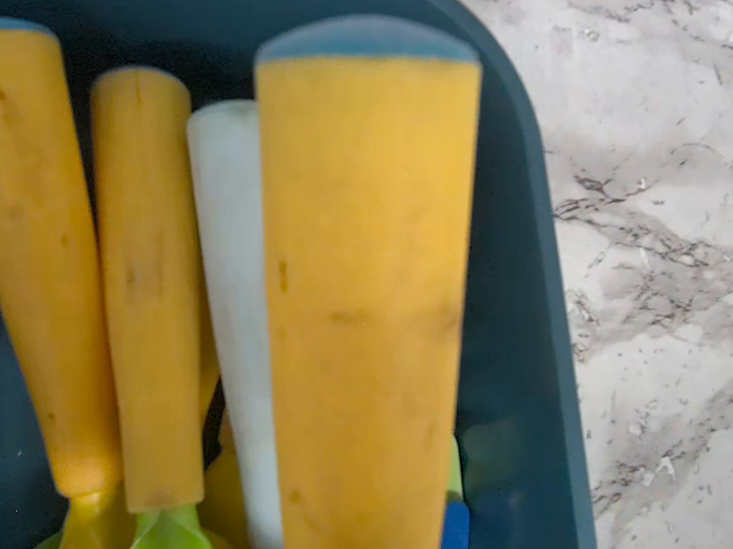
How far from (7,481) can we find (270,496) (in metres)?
0.08

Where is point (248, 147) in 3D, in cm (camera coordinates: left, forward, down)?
(2.8, 14.1, -2.8)

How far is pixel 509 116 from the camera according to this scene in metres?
0.16

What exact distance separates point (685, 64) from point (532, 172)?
15.7cm

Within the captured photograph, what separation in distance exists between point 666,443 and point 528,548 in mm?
103

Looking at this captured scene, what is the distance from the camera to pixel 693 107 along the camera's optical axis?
26.8 centimetres

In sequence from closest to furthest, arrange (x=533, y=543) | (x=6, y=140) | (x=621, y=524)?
(x=6, y=140) → (x=533, y=543) → (x=621, y=524)

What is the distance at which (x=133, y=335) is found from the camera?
13.8 cm

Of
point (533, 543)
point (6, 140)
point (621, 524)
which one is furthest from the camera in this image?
point (621, 524)

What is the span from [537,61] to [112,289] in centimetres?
18.6

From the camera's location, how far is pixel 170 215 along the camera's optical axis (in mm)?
142

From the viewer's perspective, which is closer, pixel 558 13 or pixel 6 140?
pixel 6 140

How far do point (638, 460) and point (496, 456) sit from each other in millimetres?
87

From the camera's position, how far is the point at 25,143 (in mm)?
127

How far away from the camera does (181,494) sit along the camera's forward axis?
0.443ft

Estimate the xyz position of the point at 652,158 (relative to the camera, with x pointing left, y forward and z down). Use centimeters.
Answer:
(-12.0, 25.7, -4.5)

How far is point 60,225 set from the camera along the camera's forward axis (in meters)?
0.13

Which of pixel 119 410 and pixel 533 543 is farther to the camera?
pixel 533 543

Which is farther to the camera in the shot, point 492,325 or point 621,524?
point 621,524

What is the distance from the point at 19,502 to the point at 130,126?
0.10 metres

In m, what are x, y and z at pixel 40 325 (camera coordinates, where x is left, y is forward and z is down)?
(0.073, 0.133, 0.011)

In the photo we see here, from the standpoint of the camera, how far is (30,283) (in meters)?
0.13

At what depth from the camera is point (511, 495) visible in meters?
0.18
